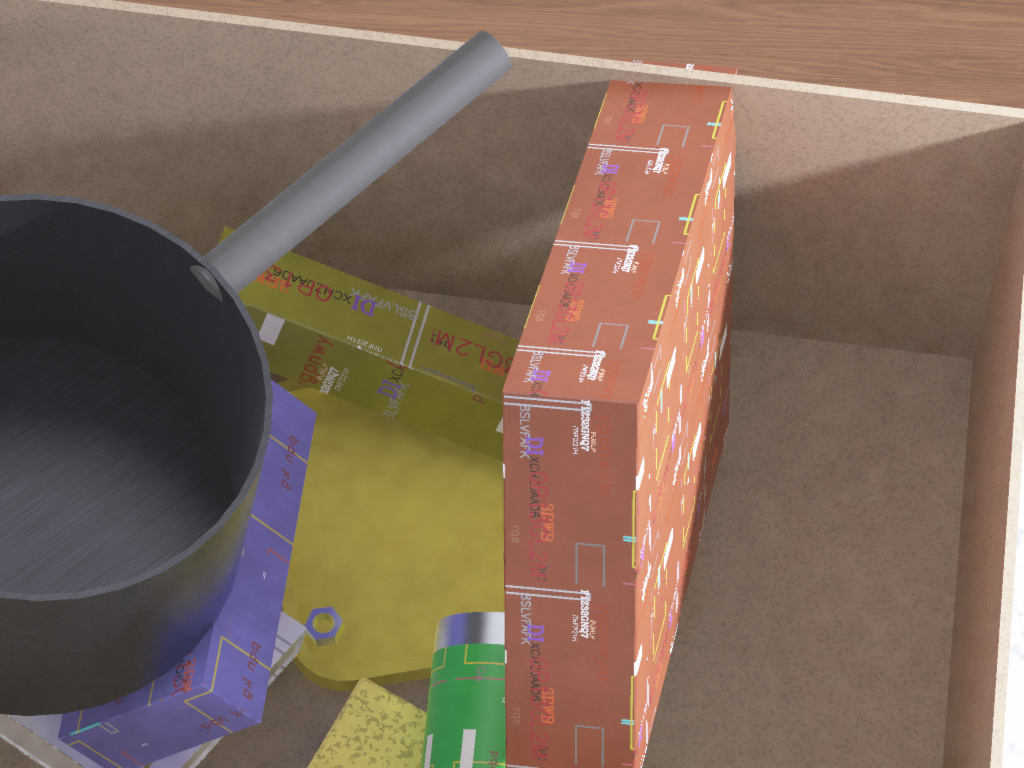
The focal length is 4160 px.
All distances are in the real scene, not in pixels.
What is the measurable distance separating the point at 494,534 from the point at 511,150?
192mm

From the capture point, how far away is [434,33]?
295.1 centimetres

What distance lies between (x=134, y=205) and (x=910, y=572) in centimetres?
42.7

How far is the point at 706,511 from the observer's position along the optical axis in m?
1.98

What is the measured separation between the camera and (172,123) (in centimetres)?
201.1

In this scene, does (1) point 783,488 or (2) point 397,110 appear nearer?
(2) point 397,110

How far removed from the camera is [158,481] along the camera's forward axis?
6.163ft

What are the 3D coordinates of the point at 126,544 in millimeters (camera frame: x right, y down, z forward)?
(-172, 72, 1860)

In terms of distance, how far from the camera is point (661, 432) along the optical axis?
5.801 ft

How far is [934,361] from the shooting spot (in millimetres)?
2107

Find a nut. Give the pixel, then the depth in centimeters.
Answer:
[322,616], 198.4 centimeters

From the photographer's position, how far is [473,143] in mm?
1995

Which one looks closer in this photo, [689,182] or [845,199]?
[689,182]

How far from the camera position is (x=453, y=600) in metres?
2.02

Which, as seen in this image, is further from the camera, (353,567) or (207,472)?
(353,567)

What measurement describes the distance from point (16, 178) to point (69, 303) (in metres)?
0.20

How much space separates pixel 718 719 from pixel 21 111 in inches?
17.62

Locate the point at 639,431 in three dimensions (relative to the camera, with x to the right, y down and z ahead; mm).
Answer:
(52, 19, 1692)
